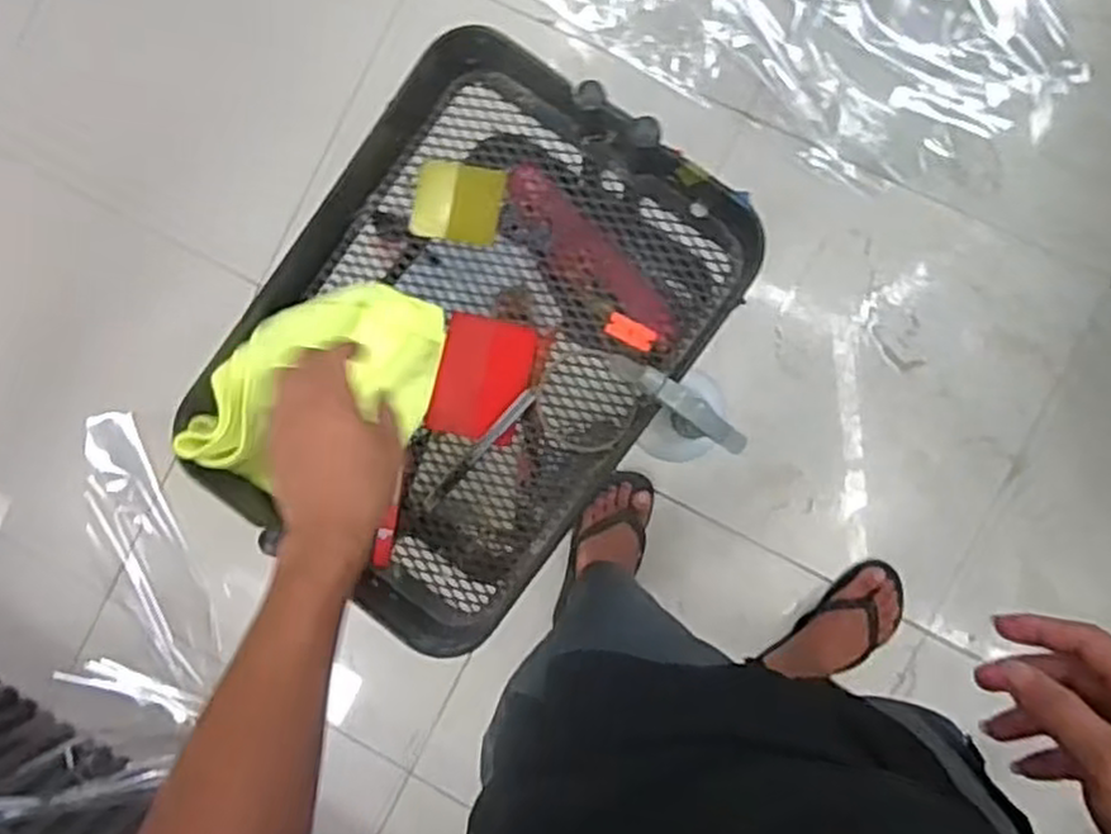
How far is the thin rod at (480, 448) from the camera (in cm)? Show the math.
Endpoints: (535, 392), (427, 504)
Real span ≈ 13.1 cm
Apparent span = √((535 - 427)² + (504 - 392)²) = 156 px
Focal length ≈ 870 px
Depth = focal length × real span / apparent span = 870 × 13.1 / 156 = 73.1 cm
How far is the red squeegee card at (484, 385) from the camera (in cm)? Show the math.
Endpoints: (500, 319), (468, 443)
Real span ≈ 10.8 cm
Apparent span = √((500 - 468)² + (443 - 319)²) = 128 px
Depth = focal length × real span / apparent span = 870 × 10.8 / 128 = 73.4 cm
